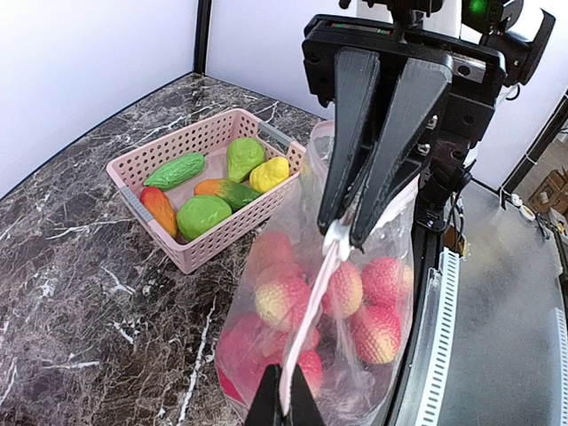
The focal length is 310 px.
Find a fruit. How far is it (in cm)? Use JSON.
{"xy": [188, 166], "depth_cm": 51.4}
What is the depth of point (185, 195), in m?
0.510
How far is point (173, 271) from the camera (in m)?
0.418
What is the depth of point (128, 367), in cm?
31.5
